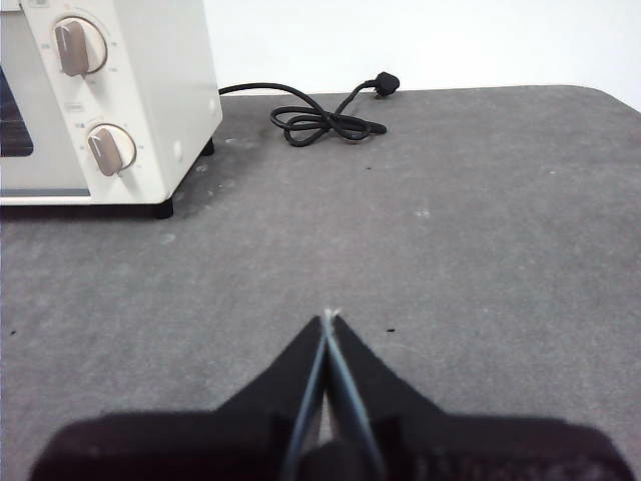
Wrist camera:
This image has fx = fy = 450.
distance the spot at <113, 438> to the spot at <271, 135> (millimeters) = 562
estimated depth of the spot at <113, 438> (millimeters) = 53
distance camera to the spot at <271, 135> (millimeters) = 590
